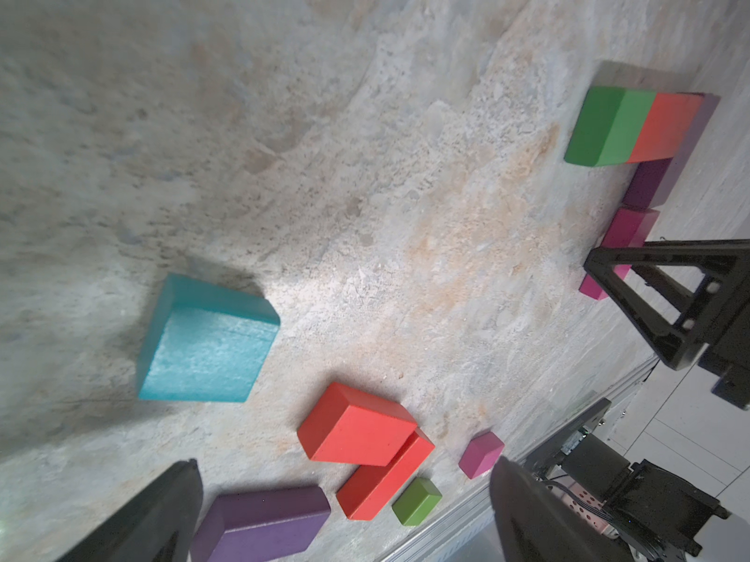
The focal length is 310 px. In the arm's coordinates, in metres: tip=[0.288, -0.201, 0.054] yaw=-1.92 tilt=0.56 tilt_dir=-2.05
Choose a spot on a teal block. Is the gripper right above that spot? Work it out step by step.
Teal block: pixel (214, 326)
Where the gripper would land: (292, 379)
Gap right in the image ≈ -0.023 m
Gap up in the image ≈ 0.044 m
Image right, in the arm's axes = (cos(yaw), sin(yaw)) = (cos(-1.92), sin(-1.92)) = (-0.342, -0.940)
Image up, in the arm's axes = (-sin(yaw), cos(yaw)) = (0.940, -0.342)
Move = gap right × image right + gap up × image up = -0.023 × (-0.342, -0.940) + 0.044 × (0.940, -0.342) = (0.049, 0.007) m
New position = tip + move = (0.288, -0.201) + (0.049, 0.007) = (0.337, -0.194) m
Length of the move = √(0.049² + 0.007²) = 0.049 m
Lined up (within 0.02 m)? 0.049 ≥ 0.02, so no
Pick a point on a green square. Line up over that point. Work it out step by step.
Green square: pixel (614, 108)
Where the gripper would land: (292, 379)
Gap right in the image ≈ 0.148 m
Gap up in the image ≈ 0.087 m
Image right, in the arm's axes = (cos(yaw), sin(yaw)) = (cos(-1.92), sin(-1.92)) = (-0.342, -0.940)
Image up, in the arm's axes = (-sin(yaw), cos(yaw)) = (0.940, -0.342)
Move = gap right × image right + gap up × image up = 0.148 × (-0.342, -0.940) + 0.087 × (0.940, -0.342) = (0.031, -0.169) m
New position = tip + move = (0.288, -0.201) + (0.031, -0.169) = (0.319, -0.370) m
Length of the move = √(0.031² + (-0.169)²) = 0.172 m
Lined up already (within 0.02 m)? 0.172 ≥ 0.02, so no
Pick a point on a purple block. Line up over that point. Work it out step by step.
Purple block: pixel (258, 525)
Where the gripper would land: (292, 379)
Gap right in the image ≈ -0.026 m
Gap up in the image ≈ -0.055 m
Image right, in the arm's axes = (cos(yaw), sin(yaw)) = (cos(-1.92), sin(-1.92)) = (-0.342, -0.940)
Image up, in the arm's axes = (-sin(yaw), cos(yaw)) = (0.940, -0.342)
Move = gap right × image right + gap up × image up = -0.026 × (-0.342, -0.940) + (-0.055) × (0.940, -0.342) = (-0.043, 0.043) m
New position = tip + move = (0.288, -0.201) + (-0.043, 0.043) = (0.245, -0.158) m
Length of the move = √((-0.043)² + 0.043²) = 0.061 m
Lined up already (within 0.02 m)? 0.061 ≥ 0.02, so no
